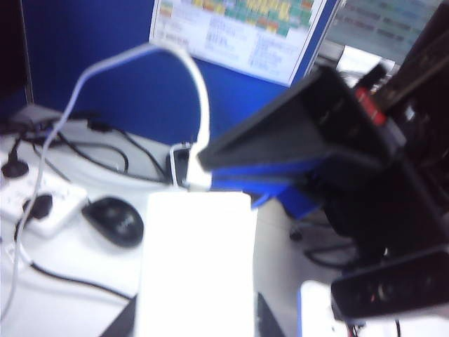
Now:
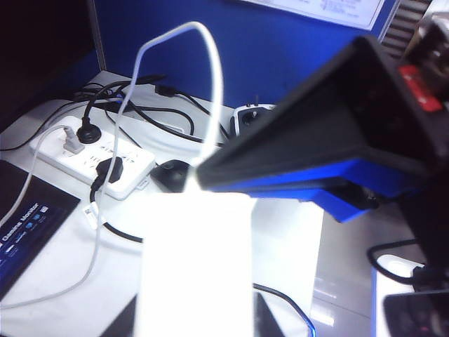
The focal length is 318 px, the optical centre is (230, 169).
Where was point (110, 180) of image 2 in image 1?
[38, 217]
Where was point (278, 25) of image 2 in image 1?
[211, 75]
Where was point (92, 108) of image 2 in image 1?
[21, 141]
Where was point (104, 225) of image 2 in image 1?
[31, 265]
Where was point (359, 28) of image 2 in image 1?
[279, 84]
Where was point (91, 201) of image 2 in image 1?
[16, 239]
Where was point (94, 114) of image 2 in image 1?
[22, 148]
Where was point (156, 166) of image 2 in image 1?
[88, 203]
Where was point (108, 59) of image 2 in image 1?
[36, 93]
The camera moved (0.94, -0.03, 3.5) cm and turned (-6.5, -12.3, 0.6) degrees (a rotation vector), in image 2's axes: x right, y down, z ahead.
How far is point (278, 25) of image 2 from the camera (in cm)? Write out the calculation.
Match in image 1: (211, 75)
Lens distortion: small
With the camera's turn undone = (211, 75) rotated by (6.5, 12.3, -0.6) degrees = (279, 33)
Parallax in y = 33 - 25 = 8 px, too small to triangulate
Depth ≈ 61.2 cm
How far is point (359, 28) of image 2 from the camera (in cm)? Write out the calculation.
Match in image 1: (279, 84)
Lens distortion: small
With the camera's turn undone = (279, 84) rotated by (6.5, 12.3, -0.6) degrees = (355, 36)
Parallax in y = 36 - 28 = 8 px, too small to triangulate
Depth ≈ 56.9 cm
